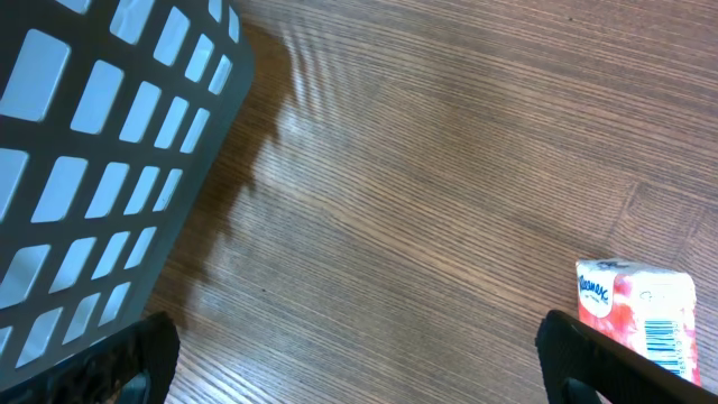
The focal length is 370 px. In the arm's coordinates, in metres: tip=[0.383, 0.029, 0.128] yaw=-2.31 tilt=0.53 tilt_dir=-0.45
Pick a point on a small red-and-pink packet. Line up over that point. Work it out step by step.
Small red-and-pink packet: at (636, 296)
Where the gripper would land: (395, 267)
Offset right in the picture ≈ 0.113 m
Offset up in the picture ≈ -0.004 m
Picture right, in the arm's axes = (cos(yaw), sin(yaw)) = (cos(-2.31), sin(-2.31)) = (-0.674, -0.739)
Picture up, in the arm's axes = (-sin(yaw), cos(yaw)) = (0.739, -0.674)
Move = offset right × picture right + offset up × picture up = 0.113 × (-0.674, -0.739) + (-0.004) × (0.739, -0.674) = (-0.079, -0.081) m
Goal = tip + move = (0.383, 0.029) + (-0.079, -0.081) = (0.304, -0.052) m
Length of the move = √((-0.079)² + (-0.081)²) = 0.113 m
Already lined up (within 0.02 m)? 0.113 ≥ 0.02, so no
